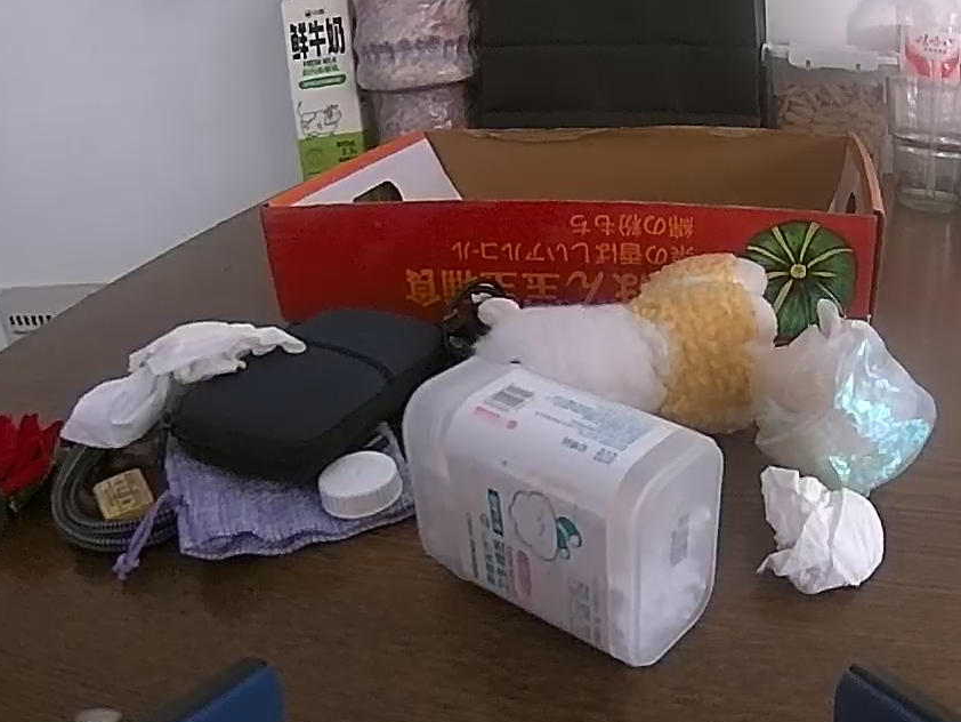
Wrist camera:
Is it a mistake to try to cover the paper wad with a cloth cut exactly to the outline of the tipped tub at (564, 518)?
A. no
B. yes
Answer:
A. no
Moving the paper wad the least distance sideways to touch a side border, which border, right or left, would it touch?
A. left
B. right
Answer:
B. right
If the paper wad were shoved to the right across the picture, would it head toward the edge or the middle?
A. the middle
B. the edge
Answer:
B. the edge
Set down on a tray, which would leave more free space on it, the paper wad or the tipped tub at (564, 518)?
A. the tipped tub
B. the paper wad
Answer:
B. the paper wad
